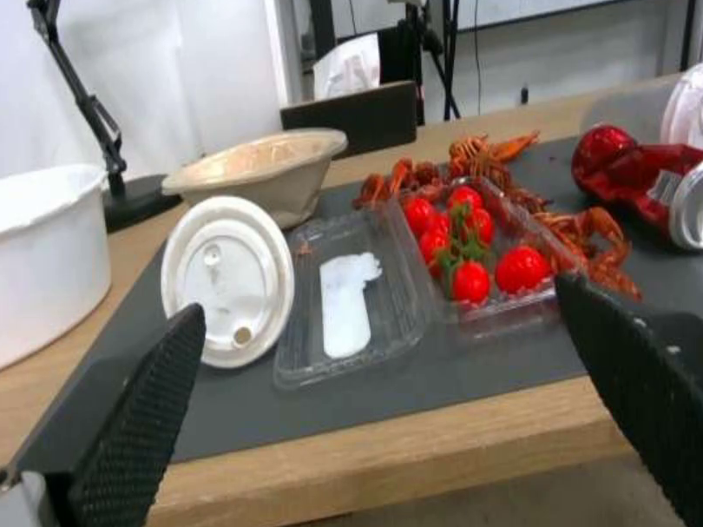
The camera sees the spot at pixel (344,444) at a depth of twenty-three centimetres.
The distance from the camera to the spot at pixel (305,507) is twenty-two centimetres.
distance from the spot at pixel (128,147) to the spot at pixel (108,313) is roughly forty-eight centimetres
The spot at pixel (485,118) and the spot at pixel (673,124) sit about forty-four centimetres from each other.
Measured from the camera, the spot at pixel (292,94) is eighty-nine centimetres away.
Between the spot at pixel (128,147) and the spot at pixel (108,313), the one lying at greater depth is the spot at pixel (128,147).
